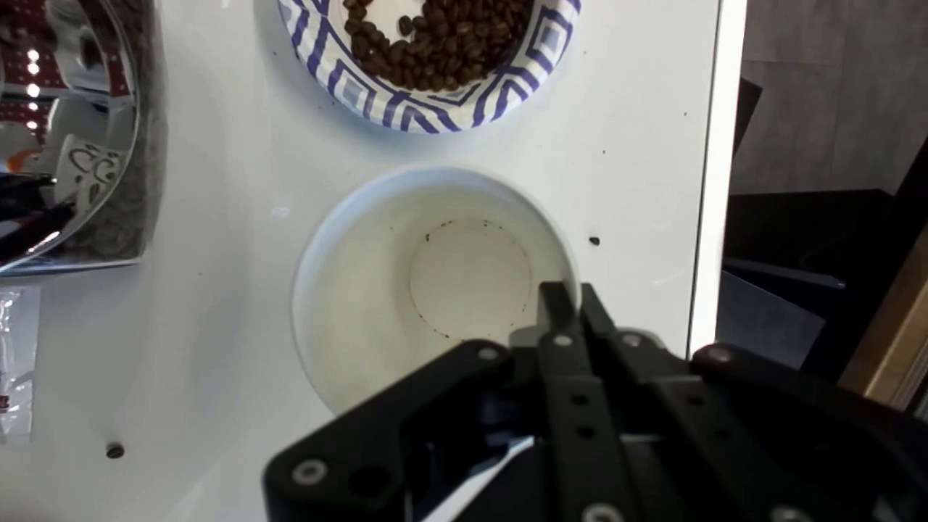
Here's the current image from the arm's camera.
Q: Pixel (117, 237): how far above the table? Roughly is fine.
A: 8 cm
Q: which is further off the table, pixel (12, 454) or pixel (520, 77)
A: pixel (520, 77)
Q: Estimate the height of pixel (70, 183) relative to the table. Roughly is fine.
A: 12 cm
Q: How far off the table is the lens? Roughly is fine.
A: 31 cm
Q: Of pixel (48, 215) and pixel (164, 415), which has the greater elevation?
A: pixel (48, 215)
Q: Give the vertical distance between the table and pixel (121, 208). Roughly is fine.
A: 8 cm
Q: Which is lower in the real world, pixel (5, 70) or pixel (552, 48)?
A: pixel (552, 48)
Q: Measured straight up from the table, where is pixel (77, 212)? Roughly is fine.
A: 12 cm
